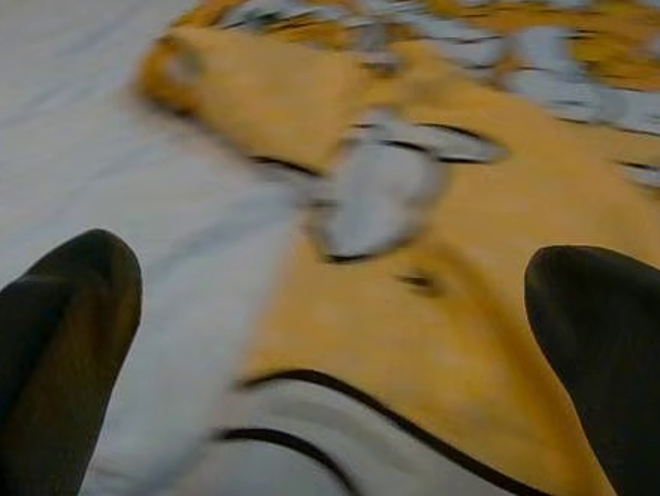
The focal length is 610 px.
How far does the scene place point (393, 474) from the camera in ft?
1.017

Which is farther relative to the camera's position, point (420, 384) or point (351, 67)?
point (351, 67)

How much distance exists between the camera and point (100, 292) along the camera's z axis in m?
0.085

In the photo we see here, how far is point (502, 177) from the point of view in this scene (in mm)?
402

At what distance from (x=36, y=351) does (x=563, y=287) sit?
0.250 ft

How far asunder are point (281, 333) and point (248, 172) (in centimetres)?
13.3

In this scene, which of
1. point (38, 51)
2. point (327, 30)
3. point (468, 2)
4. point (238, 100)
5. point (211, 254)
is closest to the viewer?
point (211, 254)

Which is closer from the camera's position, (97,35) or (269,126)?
(269,126)

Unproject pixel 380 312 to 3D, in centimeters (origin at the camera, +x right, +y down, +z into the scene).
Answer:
(2.7, 3.6, 34.0)

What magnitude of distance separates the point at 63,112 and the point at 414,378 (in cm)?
33.2

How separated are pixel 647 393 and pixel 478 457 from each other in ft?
0.837

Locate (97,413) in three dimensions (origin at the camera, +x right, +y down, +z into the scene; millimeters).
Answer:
(-33, 24, 86)

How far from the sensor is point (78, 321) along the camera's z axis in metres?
0.075

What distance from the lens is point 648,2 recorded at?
98.0 centimetres

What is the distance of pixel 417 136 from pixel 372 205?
0.084 metres

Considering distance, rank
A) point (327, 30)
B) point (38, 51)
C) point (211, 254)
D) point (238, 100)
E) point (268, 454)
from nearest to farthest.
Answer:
point (268, 454)
point (211, 254)
point (238, 100)
point (38, 51)
point (327, 30)

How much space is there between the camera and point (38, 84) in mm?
482

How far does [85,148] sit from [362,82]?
220 mm

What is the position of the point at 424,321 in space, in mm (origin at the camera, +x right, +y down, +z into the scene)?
(51, 40, 340)

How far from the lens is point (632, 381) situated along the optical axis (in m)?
0.081

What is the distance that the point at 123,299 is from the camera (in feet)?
0.314

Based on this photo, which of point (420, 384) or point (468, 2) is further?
point (468, 2)

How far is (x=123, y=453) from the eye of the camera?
0.295m
